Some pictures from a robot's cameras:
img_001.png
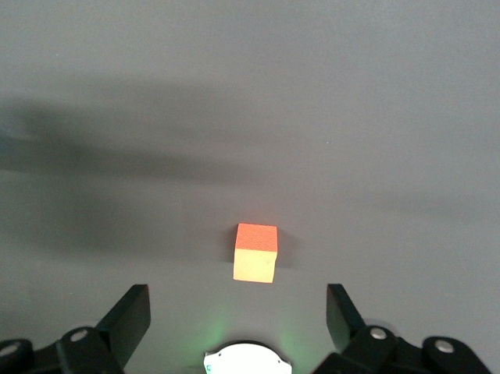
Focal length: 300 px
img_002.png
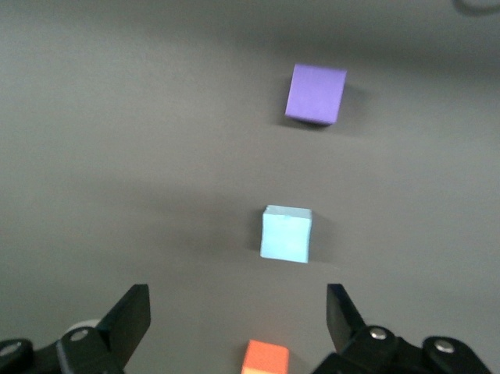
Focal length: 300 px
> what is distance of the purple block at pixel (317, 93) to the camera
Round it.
approximately 37 cm
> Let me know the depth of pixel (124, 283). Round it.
approximately 51 cm
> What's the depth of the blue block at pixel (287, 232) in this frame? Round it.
approximately 39 cm
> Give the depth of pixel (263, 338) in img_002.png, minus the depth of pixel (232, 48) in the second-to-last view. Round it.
13 cm
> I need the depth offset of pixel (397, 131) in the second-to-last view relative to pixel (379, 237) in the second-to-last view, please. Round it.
approximately -8 cm
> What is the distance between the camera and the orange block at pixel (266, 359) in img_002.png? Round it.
approximately 45 cm
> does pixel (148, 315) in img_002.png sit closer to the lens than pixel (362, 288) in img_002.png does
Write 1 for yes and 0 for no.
1
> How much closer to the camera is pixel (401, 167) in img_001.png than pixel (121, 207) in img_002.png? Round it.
7 cm
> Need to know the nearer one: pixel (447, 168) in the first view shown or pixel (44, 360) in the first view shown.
pixel (44, 360) in the first view shown
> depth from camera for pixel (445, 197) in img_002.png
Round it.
approximately 41 cm
